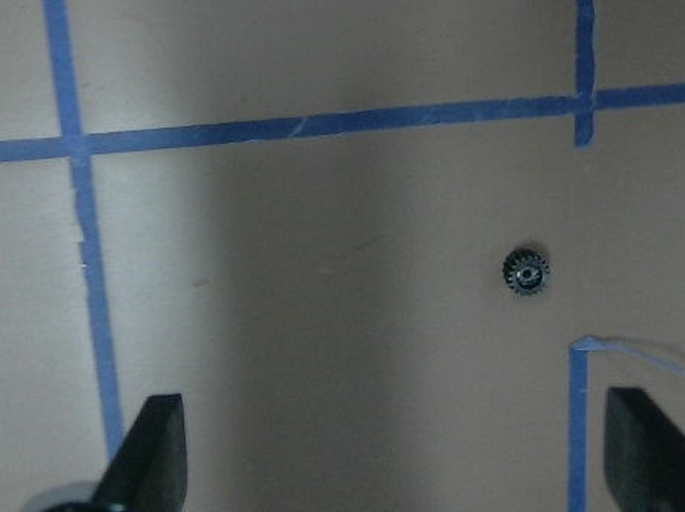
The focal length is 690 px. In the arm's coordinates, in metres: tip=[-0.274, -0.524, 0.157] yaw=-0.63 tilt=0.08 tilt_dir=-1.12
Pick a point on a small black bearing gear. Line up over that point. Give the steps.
Small black bearing gear: pixel (526, 267)
Spot straight below the gripper: (336, 219)
Error right in the picture ≈ 0.094 m
Error up in the picture ≈ -0.028 m
Picture right, in the arm's axes = (cos(yaw), sin(yaw)) = (cos(-0.63), sin(-0.63)) = (0.808, -0.589)
Picture up, in the arm's axes = (-sin(yaw), cos(yaw)) = (0.589, 0.808)
Move = error right · picture right + error up · picture up = 0.094 · (0.808, -0.589) + (-0.028) · (0.589, 0.808) = (0.059, -0.078) m
Target = tip + move = (-0.274, -0.524) + (0.059, -0.078) = (-0.215, -0.602) m
Distance to move = √(0.059² + (-0.078)²) = 0.098 m
Lined up before moving (within 0.02 m)? 0.098 ≥ 0.02, so no
